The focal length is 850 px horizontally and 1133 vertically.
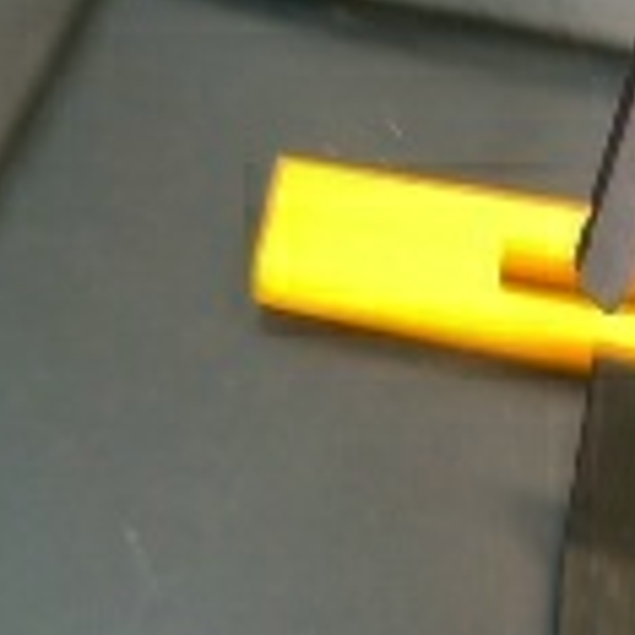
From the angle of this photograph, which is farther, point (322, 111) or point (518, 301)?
point (322, 111)

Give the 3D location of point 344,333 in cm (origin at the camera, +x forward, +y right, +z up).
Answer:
(27.1, 0.9, -0.4)

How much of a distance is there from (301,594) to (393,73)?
0.502ft

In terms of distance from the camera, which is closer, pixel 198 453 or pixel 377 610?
pixel 377 610

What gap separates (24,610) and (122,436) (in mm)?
44

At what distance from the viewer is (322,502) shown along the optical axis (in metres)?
0.248

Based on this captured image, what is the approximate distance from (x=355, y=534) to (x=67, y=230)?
0.422 feet

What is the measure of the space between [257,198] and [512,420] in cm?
10.5

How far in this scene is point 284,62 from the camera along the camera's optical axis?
0.323m

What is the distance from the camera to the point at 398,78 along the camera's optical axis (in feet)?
1.039

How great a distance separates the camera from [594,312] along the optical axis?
25.2 cm

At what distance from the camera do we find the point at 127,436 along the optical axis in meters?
0.260

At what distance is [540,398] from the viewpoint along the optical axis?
0.257 meters

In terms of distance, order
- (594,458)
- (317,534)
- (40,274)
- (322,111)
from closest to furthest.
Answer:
(594,458)
(317,534)
(40,274)
(322,111)

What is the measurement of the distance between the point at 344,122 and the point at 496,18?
0.066 m

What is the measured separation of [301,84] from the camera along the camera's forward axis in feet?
1.043

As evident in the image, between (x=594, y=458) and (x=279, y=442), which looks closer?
(x=594, y=458)

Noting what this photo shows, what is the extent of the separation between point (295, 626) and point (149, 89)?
0.165 meters

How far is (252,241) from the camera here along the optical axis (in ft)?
0.945

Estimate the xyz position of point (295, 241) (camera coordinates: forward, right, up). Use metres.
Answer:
(0.268, -0.007, 0.018)

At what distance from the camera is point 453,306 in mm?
255

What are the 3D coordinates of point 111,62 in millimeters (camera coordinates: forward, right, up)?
(329, -80, 75)

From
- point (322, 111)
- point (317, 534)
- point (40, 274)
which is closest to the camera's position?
point (317, 534)
